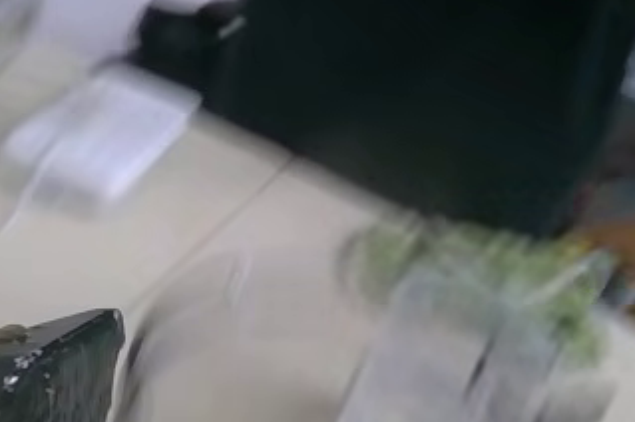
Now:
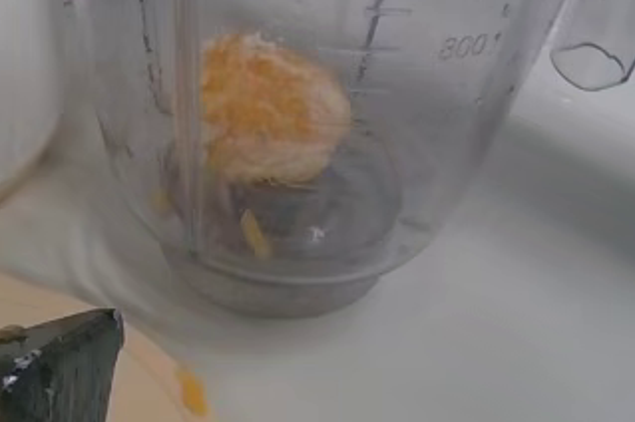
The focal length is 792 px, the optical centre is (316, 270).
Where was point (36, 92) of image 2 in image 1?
out of view
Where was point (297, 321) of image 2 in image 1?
out of view
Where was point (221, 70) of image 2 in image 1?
out of view
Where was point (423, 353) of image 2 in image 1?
out of view
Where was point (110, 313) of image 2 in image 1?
on the gripper
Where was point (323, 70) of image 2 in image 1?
out of view
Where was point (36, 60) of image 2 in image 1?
out of view
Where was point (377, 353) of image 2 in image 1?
out of view
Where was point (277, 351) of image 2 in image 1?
out of view
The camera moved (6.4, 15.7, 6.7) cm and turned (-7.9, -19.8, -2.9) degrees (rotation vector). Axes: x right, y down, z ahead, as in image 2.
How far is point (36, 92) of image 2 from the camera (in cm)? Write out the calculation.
Match in image 1: out of view, so can't triangulate
Depth ≈ 23.6 cm
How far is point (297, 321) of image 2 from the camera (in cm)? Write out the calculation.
Match in image 1: out of view, so can't triangulate
Depth ≈ 22.8 cm
